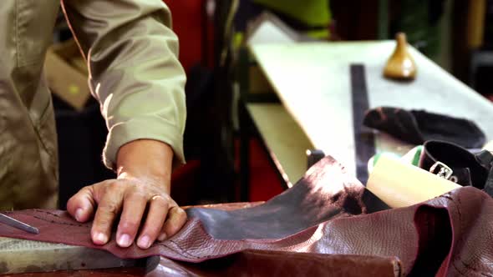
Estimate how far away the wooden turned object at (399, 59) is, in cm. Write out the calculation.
Opposite edges: (400, 32), (400, 80)
Real size ≈ 9.3 cm
Size in the image = 80 − 32 = 48 px
Focal length ≈ 1030 px
Depth = focal length × real size ÷ size in the image = 1030 × 9.3 ÷ 48 = 199.6 cm
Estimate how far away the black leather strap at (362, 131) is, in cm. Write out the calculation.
Opposite edges: (357, 63), (365, 184)
Real size ≈ 19.1 cm
Size in the image = √((365 − 357)² + (184 − 63)²) = 121 px
Depth = focal length × real size ÷ size in the image = 1030 × 19.1 ÷ 121 = 162.6 cm
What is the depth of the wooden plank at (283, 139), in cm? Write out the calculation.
Opposite edges: (248, 103), (294, 183)
Real size ≈ 17.2 cm
Size in the image = √((294 − 248)² + (183 − 103)²) = 92 px
Depth = focal length × real size ÷ size in the image = 1030 × 17.2 ÷ 92 = 192.6 cm
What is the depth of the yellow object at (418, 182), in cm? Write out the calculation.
Opposite edges: (381, 154), (459, 187)
Real size ≈ 8.9 cm
Size in the image = √((459 − 381)² + (187 − 154)²) = 85 px
Depth = focal length × real size ÷ size in the image = 1030 × 8.9 ÷ 85 = 107.8 cm
